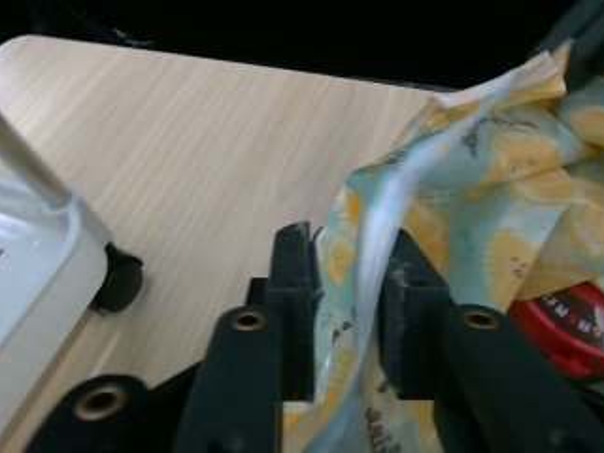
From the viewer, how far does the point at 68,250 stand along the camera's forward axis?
0.180 m

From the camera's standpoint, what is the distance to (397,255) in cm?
8.9

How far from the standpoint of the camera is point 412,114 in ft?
0.994

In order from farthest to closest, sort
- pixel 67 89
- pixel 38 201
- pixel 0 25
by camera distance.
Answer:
1. pixel 0 25
2. pixel 67 89
3. pixel 38 201

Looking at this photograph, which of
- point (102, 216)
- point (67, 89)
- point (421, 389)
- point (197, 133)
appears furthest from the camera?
point (67, 89)

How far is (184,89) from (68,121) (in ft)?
0.317

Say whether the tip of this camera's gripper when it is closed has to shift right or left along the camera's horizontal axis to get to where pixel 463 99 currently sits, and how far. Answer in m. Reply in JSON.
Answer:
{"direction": "right", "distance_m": 0.041}

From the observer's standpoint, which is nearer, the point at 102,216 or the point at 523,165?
the point at 523,165

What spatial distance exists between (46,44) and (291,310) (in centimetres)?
45.7

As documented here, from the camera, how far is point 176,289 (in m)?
0.243

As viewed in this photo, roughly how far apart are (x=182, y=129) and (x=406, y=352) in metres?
0.283

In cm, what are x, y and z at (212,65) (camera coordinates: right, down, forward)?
(-7.8, -14.1, 35.8)

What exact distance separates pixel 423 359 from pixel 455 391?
0.047 ft

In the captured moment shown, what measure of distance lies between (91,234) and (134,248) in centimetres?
6.4

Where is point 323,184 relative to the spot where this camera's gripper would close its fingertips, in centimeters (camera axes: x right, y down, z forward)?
(0.4, -3.6, 16.1)

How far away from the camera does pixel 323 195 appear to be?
0.270 m

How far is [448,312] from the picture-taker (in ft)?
0.239

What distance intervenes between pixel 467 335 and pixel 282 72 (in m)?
0.317

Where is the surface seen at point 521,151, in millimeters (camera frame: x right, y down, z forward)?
(78, -27, 145)

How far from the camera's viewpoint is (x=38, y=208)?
0.209m

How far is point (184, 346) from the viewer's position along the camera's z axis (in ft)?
0.734

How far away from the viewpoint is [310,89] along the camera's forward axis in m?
0.328

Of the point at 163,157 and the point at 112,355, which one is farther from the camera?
the point at 163,157

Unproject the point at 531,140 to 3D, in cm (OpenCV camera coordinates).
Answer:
(8.4, -3.1, 14.8)

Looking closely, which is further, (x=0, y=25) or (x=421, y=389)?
(x=0, y=25)

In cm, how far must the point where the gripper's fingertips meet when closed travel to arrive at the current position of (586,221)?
9.9

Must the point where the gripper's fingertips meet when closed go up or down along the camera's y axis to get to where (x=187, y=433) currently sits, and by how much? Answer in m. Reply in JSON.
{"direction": "down", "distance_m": 0.017}
